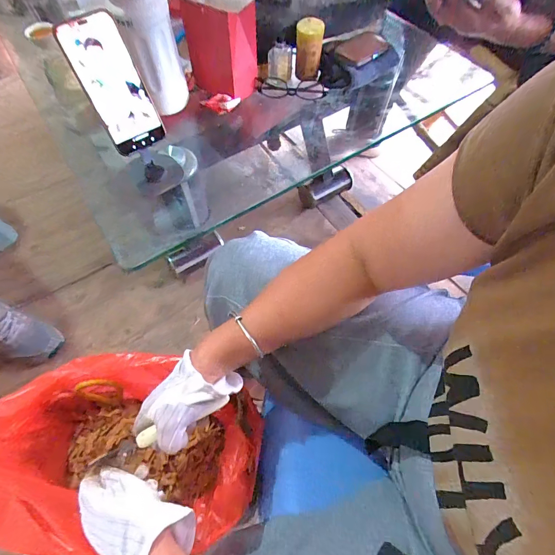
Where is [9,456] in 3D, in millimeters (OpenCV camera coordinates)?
(-301, 200, 375)

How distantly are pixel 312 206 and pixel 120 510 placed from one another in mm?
923

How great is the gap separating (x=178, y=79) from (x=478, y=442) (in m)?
0.65

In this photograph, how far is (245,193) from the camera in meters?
1.18

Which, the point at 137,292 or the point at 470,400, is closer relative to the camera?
the point at 470,400

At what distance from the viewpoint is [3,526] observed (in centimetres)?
34.4

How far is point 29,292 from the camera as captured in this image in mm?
939

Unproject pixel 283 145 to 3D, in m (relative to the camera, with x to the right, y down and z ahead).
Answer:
(0.020, -0.451, 1.153)

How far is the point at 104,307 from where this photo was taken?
37.18 inches

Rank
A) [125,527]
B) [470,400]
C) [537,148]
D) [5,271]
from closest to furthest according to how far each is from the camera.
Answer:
[537,148] < [470,400] < [125,527] < [5,271]

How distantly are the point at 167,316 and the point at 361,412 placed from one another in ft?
2.21

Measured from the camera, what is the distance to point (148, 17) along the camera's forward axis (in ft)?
1.54

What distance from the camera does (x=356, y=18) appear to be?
653 mm

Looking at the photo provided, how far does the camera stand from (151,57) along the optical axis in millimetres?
518

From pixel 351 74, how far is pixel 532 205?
1.688 feet

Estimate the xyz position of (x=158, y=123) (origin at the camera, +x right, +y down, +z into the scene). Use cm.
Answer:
(-17.1, -22.2, 48.0)

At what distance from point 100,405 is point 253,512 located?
26.6 centimetres

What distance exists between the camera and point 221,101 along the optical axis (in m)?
0.59

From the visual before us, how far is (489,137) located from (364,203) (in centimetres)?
92.7

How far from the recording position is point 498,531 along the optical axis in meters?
0.22

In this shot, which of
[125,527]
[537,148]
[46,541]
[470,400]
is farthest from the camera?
[46,541]

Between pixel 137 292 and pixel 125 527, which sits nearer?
pixel 125 527

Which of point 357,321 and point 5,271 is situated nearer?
point 357,321
